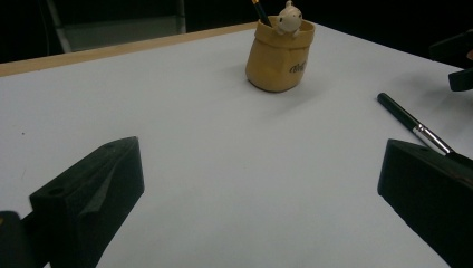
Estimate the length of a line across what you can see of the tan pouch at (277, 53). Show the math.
True size ≈ 7.3 cm
Opposite edges: (251, 47), (306, 60)
Size in pixels = √((306 - 251)² + (60 - 47)²) = 57 px
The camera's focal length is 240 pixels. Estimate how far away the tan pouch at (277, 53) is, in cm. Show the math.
Depth = focal length × true size / size in pixels = 240 × 7.3 / 57 = 30.7 cm
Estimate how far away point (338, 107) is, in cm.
31.0
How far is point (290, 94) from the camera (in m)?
0.327
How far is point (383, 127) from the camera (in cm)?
28.3
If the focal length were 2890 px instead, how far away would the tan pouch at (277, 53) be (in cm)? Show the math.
Depth = focal length × true size / size in pixels = 2890 × 7.3 / 57 = 370.1 cm
